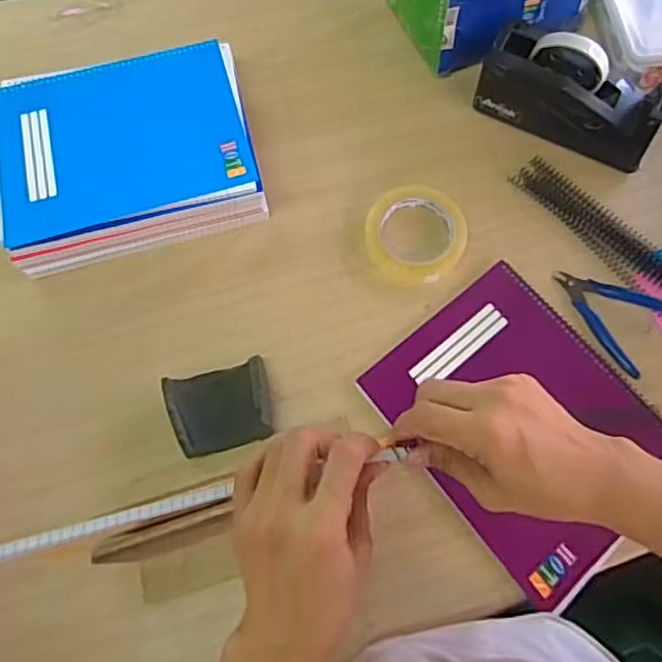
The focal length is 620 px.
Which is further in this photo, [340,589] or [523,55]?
[523,55]

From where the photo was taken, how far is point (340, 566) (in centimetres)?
35.5

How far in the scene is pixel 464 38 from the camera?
0.699m

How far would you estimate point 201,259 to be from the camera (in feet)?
2.207

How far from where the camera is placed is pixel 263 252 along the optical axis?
67.1 cm

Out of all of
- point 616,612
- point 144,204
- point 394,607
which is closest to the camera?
point 394,607

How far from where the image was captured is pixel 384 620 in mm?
583

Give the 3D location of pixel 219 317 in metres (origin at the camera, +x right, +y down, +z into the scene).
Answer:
(-0.111, -0.020, 0.648)

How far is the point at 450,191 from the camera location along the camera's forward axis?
69.0cm

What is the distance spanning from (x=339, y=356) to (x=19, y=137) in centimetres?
41.4

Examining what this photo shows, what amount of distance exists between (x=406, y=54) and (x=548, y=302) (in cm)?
36.6

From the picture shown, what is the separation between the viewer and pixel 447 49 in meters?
0.688

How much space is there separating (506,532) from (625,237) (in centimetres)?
32.9

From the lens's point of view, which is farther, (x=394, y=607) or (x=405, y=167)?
(x=405, y=167)

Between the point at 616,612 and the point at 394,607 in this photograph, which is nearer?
the point at 394,607

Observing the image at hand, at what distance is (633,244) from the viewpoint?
0.652 m

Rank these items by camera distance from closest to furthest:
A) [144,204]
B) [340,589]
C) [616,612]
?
1. [340,589]
2. [144,204]
3. [616,612]

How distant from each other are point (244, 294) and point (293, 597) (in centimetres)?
35.5

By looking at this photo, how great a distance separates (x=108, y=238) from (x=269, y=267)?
168mm

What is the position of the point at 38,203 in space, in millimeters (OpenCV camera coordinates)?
(-297, -134, 643)

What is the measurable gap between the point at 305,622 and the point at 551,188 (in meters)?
0.517

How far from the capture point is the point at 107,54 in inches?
30.99

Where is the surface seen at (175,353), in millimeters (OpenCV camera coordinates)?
(-149, 16, 633)
